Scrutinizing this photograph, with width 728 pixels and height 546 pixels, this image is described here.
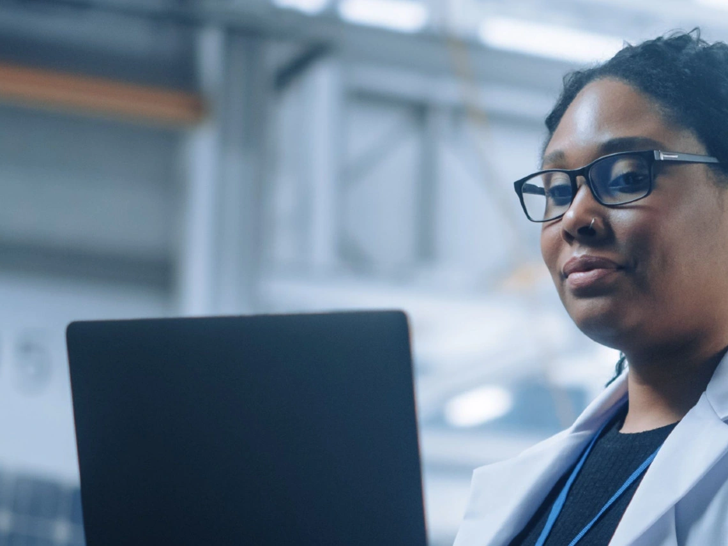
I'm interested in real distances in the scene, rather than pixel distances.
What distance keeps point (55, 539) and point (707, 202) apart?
3.13 m

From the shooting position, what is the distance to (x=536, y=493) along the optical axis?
115 cm

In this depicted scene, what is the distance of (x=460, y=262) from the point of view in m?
4.62

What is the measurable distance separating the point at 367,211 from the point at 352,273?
0.76m

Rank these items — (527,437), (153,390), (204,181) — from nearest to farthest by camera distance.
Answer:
1. (153,390)
2. (204,181)
3. (527,437)

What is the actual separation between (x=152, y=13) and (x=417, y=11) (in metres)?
1.13

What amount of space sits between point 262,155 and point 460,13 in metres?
1.31

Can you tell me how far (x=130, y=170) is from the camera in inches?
148

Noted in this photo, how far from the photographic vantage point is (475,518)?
3.93 ft

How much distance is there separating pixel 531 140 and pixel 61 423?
277 centimetres

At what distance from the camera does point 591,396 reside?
203 inches

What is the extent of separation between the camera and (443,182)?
15.1 feet

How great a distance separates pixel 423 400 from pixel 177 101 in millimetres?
1685

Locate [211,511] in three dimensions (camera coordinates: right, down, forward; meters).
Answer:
(-0.14, 0.22, 0.83)

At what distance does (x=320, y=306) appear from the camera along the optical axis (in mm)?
3839

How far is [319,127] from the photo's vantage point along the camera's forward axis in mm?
3858

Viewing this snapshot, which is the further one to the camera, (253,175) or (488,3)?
(488,3)

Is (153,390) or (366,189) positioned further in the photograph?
(366,189)

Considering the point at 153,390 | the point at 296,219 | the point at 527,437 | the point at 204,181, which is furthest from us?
the point at 527,437

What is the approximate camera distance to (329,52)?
11.4 ft

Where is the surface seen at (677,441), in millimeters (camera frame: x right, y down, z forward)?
(322, 173, 931)

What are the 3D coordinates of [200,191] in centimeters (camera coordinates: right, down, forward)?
(-61, -31, 338)

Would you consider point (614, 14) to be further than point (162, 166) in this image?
Yes
